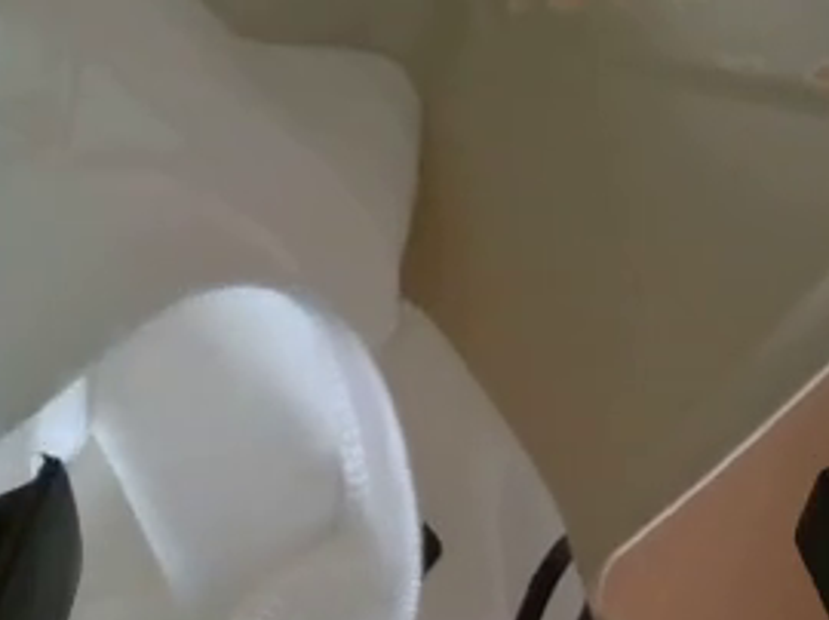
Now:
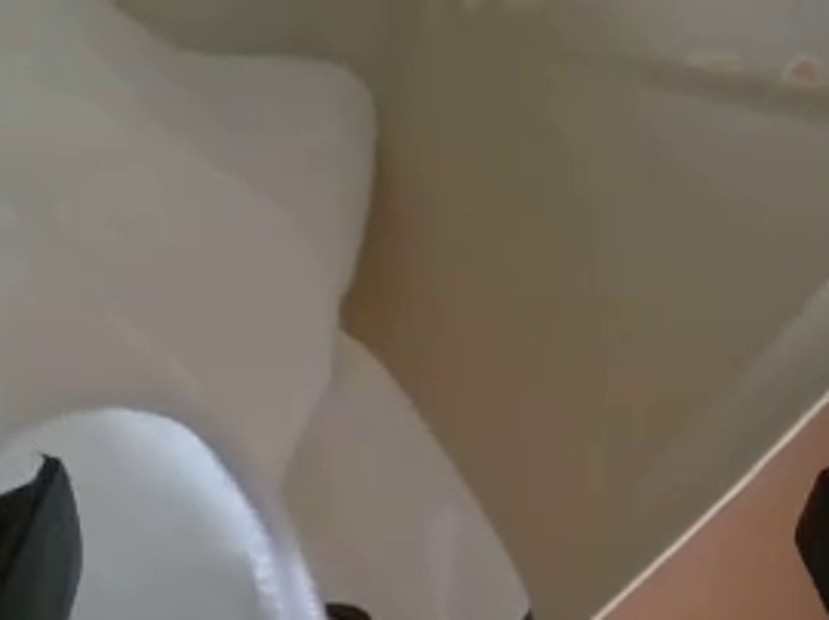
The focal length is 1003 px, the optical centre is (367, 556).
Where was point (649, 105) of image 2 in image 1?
[681, 102]
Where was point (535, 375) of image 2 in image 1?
[568, 344]
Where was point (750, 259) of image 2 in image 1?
[770, 240]
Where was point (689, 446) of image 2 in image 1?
[709, 405]
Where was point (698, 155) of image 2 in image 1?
[725, 147]
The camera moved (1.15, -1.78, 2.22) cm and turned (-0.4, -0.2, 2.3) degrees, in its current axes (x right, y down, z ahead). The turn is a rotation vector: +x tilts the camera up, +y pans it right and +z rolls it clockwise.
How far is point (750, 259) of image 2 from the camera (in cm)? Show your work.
Match in image 1: (770, 240)
Lens distortion: small
With the camera's turn undone = (770, 240) rotated by (0.4, 0.2, -2.3) degrees = (762, 216)
Disparity in y = 216 − 259 = -43 px
Pixels from centre = 216 − 556 = -340 px
Depth = (focal length × move down − pixels from centre × move ahead) ÷ disparity = (1003 × (-1.78) − (-340) × 2.22) ÷ (-43) = (-1785.34 − (-754.8)) ÷ (-43) = -1030.54 ÷ (-43) = 24.0 cm
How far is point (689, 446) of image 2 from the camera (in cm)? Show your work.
Match in image 1: (709, 405)
Lens distortion: small
With the camera's turn undone = (709, 405) rotated by (0.4, 0.2, -2.3) degrees = (707, 384)
Disparity in y = 384 − 446 = -62 px
Pixels from centre = 384 − 556 = -172 px
Depth = (focal length × move down − pixels from centre × move ahead) ÷ disparity = (1003 × (-1.78) − (-172) × 2.22) ÷ (-62) = (-1785.34 − (-381.84)) ÷ (-62) = -1403.5 ÷ (-62) = 22.6 cm
